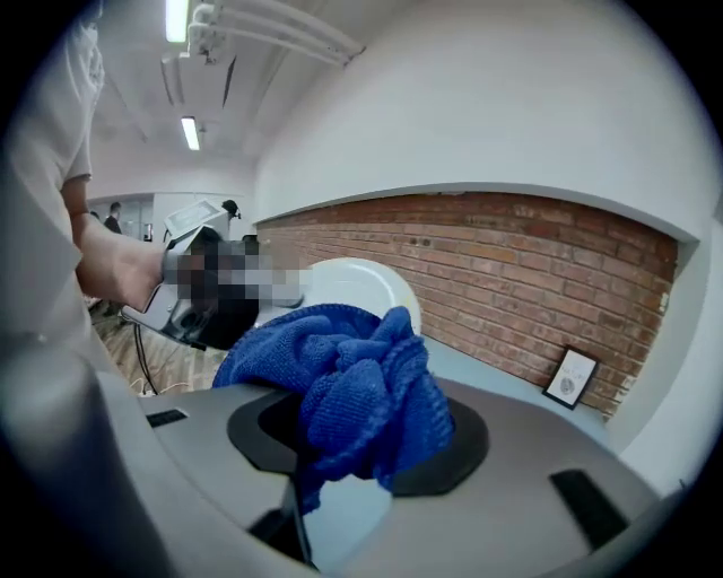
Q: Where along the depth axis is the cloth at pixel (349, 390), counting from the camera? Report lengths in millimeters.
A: Approx. 69 mm
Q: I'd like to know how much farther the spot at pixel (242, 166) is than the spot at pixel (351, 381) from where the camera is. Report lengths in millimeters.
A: Approx. 3107 mm
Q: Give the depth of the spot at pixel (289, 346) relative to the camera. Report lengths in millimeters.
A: Approx. 80 mm
